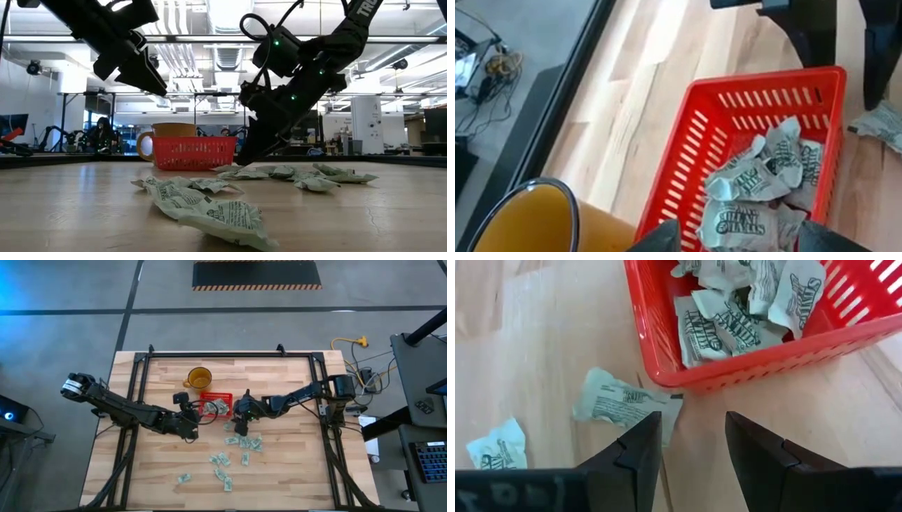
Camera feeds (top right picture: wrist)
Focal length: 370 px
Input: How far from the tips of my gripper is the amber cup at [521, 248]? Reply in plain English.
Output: 0.22 metres, roughly.
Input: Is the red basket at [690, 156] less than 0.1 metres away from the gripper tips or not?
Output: Nope.
